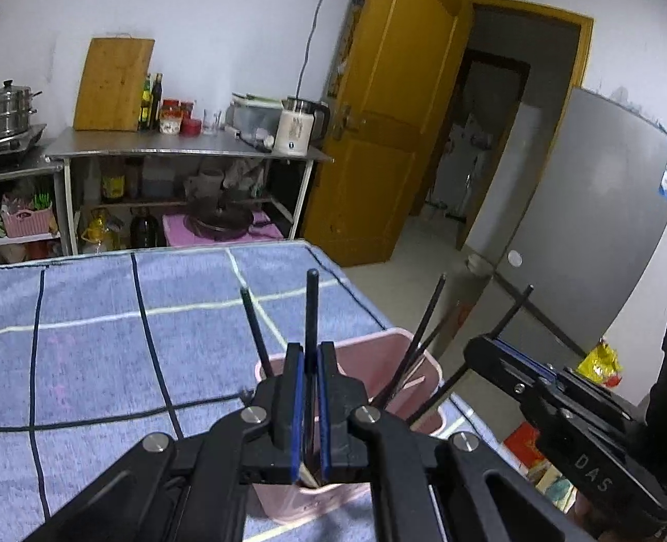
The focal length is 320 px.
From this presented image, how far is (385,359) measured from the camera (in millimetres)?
290

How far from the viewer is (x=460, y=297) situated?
2.173 m

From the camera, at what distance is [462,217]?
3.786m

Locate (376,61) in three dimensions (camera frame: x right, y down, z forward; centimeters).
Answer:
(22.6, -100.1, 127.6)

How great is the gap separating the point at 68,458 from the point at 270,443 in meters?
0.287

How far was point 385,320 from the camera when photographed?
50.5 centimetres

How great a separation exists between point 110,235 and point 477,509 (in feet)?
5.182

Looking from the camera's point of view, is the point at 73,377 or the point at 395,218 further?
the point at 395,218

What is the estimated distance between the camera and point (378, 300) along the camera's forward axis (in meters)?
1.839

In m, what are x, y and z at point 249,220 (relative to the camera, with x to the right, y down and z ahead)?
(-0.367, -0.222, 1.355)

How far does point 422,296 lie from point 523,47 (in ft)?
8.171

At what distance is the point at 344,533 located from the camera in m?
0.221

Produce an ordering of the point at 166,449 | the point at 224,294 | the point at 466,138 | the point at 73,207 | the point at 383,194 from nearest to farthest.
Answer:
the point at 166,449 < the point at 224,294 < the point at 73,207 < the point at 383,194 < the point at 466,138

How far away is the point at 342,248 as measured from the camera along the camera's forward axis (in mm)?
1903

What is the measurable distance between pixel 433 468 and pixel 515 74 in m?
3.474

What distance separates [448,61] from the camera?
1.494 meters

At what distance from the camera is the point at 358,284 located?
75.45 inches

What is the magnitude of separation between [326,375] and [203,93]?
156.9 centimetres

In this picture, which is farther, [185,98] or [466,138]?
[466,138]

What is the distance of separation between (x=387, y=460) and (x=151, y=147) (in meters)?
1.202

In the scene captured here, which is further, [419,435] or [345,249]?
[345,249]

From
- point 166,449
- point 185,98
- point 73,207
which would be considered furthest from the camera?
point 185,98

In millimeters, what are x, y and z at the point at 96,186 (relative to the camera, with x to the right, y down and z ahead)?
(-1024, -372, 1066)
